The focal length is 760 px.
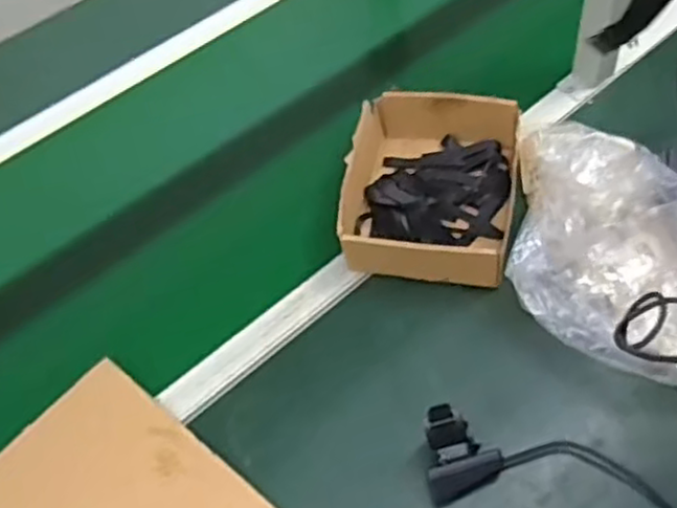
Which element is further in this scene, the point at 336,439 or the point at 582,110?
the point at 582,110

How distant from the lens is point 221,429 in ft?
2.57

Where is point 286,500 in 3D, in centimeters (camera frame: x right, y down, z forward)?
(-4.5, 22.5, 73.7)

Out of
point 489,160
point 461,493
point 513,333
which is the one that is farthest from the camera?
point 489,160

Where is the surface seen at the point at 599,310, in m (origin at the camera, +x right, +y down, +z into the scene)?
(0.256, 0.056, 0.732)

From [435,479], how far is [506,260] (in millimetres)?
221

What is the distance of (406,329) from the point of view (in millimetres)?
807

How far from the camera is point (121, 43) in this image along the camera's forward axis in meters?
1.18

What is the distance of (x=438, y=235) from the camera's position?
2.839 ft

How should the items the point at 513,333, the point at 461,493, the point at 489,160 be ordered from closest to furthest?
the point at 461,493 < the point at 513,333 < the point at 489,160

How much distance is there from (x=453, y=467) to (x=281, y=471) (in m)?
0.16

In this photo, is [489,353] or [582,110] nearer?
[489,353]

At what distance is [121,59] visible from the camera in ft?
3.87

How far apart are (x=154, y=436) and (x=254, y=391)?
0.10 meters

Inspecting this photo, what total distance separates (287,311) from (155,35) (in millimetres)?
573

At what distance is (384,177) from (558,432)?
0.36m

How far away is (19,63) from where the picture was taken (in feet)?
3.67

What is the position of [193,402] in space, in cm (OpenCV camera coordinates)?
(-14.3, 14.7, 80.7)

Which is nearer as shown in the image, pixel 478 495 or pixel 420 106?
pixel 478 495

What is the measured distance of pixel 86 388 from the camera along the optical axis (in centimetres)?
84.7

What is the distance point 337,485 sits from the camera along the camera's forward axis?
0.74 m

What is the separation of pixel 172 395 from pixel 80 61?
1.928 feet

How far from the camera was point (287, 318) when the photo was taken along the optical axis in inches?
33.24
